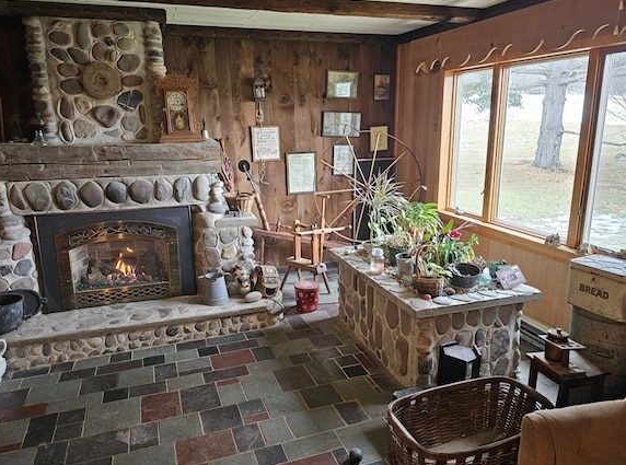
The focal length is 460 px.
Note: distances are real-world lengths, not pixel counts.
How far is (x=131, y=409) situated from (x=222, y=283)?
1.27 metres

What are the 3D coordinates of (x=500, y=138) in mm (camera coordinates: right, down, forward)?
(1655, -829, 4073)

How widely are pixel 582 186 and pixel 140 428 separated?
3297 mm

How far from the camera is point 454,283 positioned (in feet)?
9.19

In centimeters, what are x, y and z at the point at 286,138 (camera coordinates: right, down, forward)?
(-29, -102, 498)

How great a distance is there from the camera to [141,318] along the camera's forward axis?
3.45m

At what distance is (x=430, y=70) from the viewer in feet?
14.8

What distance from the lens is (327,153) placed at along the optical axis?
17.0 feet

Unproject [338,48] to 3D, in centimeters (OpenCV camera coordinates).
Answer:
(28, -198, 499)

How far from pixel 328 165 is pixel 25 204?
2.69 meters

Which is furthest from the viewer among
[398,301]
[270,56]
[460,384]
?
[270,56]

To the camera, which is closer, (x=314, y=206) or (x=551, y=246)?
(x=551, y=246)

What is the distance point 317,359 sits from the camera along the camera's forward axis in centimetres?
320

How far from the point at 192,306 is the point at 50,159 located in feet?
4.94

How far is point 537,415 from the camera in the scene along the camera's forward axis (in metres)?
1.56

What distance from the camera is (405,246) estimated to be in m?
3.30

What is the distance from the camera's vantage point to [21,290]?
3.39 meters

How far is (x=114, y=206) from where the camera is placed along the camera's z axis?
11.7ft

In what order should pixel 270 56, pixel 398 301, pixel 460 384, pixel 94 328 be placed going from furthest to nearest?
pixel 270 56 → pixel 94 328 → pixel 398 301 → pixel 460 384

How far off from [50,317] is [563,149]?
13.4 feet

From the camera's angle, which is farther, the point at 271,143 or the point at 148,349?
the point at 271,143

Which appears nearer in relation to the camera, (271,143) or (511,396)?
(511,396)

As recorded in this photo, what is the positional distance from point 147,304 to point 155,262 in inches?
16.8
